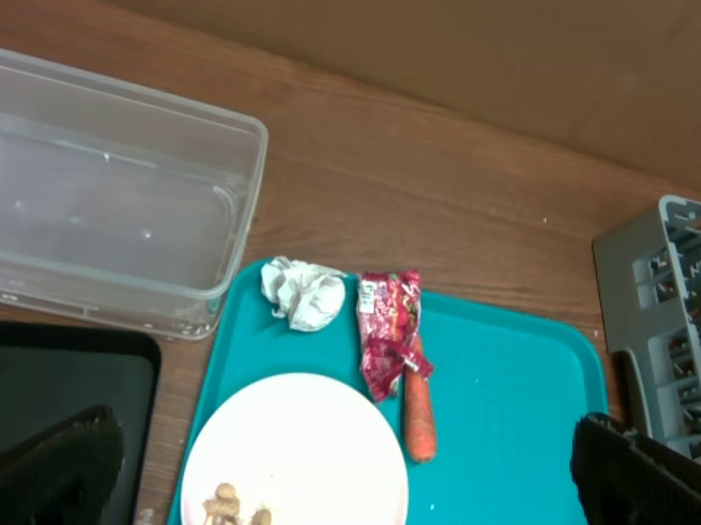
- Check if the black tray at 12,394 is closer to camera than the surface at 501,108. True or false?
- true
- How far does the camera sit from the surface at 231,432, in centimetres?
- Somewhere near 39.8 centimetres.
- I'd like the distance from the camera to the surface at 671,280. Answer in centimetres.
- Close to 50.0 centimetres.
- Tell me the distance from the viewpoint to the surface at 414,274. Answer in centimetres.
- 48.8 centimetres, roughly.
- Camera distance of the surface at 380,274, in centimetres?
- 48.4 centimetres from the camera.
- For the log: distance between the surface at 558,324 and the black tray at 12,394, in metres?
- Approximately 0.535 metres.
